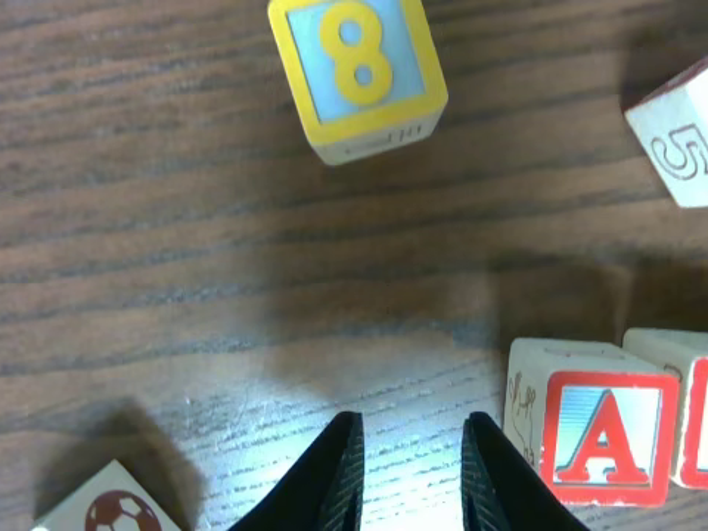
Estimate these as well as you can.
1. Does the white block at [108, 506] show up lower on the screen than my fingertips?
Yes.
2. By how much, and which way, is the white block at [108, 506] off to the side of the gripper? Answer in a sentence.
The side-to-side move that centers the gripper on the white block at [108, 506] is 7.0 centimeters to the left.
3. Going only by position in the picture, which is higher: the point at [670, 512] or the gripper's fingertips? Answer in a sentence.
In the picture, the gripper's fingertips appear higher than the point at [670, 512].
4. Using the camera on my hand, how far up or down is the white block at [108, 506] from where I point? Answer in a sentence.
To bring the jaws onto the white block at [108, 506] vertically in the wrist view, the gripper should travel 2.8 centimeters down.
